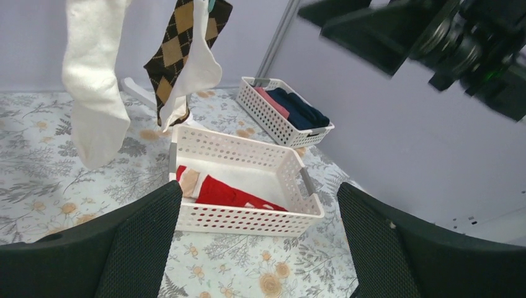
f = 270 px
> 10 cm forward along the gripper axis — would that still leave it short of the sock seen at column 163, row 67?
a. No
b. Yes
b
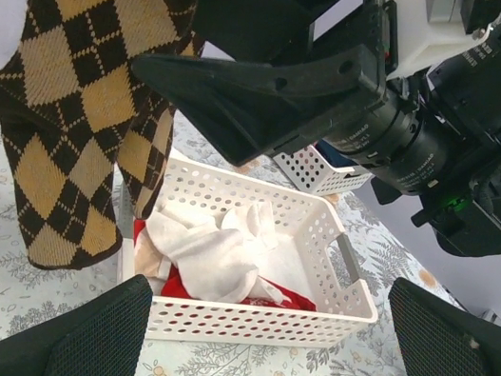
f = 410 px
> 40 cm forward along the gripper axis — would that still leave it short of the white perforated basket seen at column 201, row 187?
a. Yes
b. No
b
